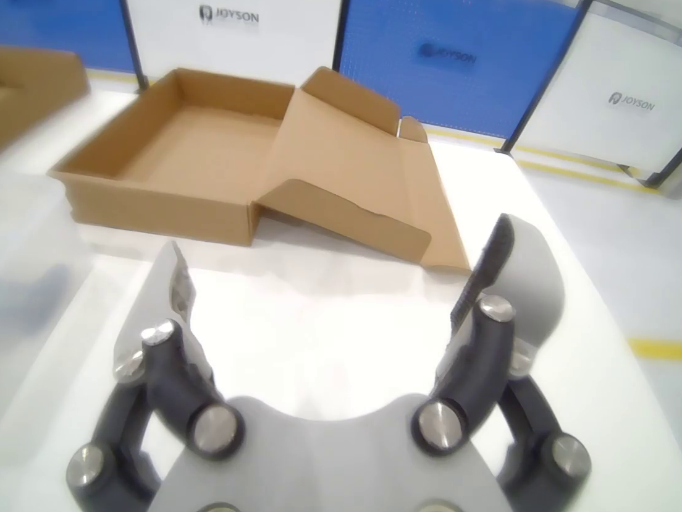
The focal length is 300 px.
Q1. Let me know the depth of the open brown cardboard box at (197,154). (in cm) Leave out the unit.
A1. 45

